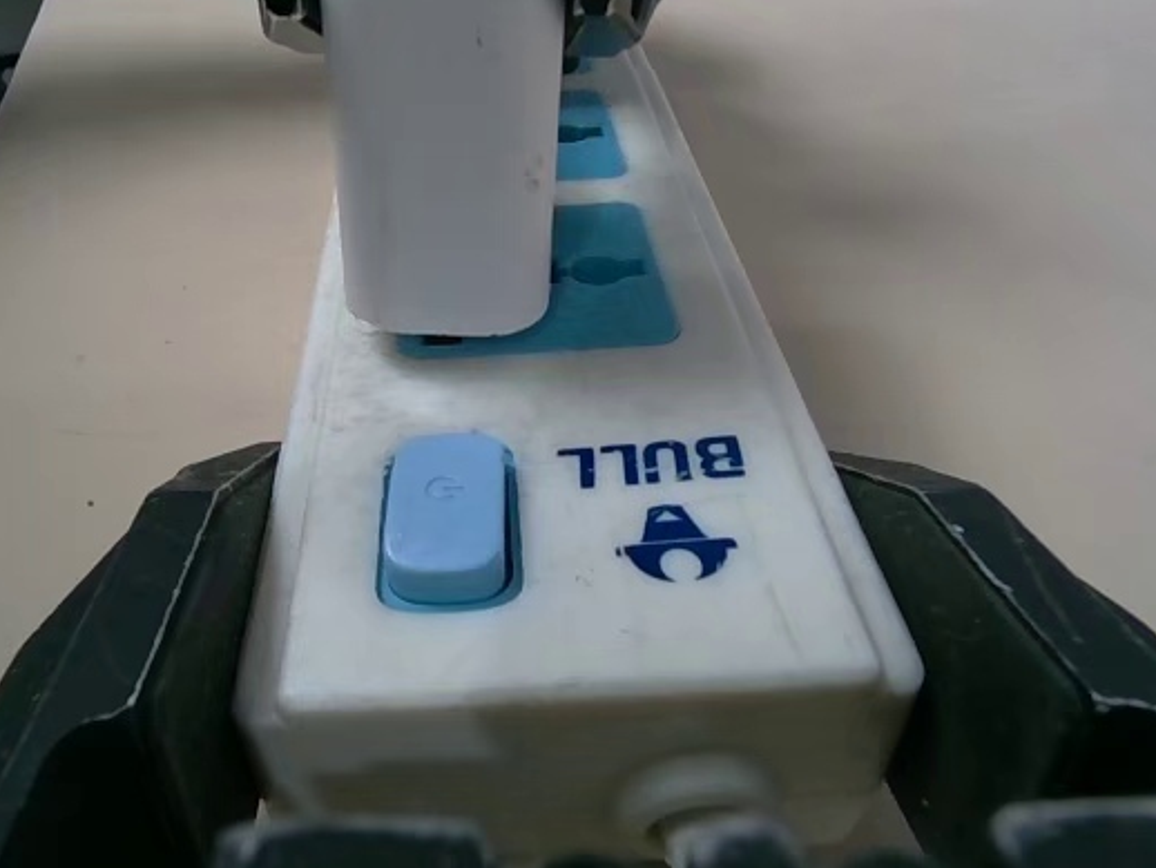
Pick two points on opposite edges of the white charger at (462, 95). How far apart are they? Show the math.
Physical size ≈ 2.1 cm
Edge pixels: (335, 95), (559, 95)
Size in pixels = 559 − 335 = 224 px
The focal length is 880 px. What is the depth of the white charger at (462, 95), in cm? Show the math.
Distance = focal length × physical size ÷ size in pixels = 880 × 2.1 ÷ 224 = 8.2 cm
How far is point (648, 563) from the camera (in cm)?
7.6
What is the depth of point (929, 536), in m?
0.073
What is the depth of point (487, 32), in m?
0.075
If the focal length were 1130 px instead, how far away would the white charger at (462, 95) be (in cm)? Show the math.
Distance = focal length × physical size ÷ size in pixels = 1130 × 2.1 ÷ 224 = 10.6 cm
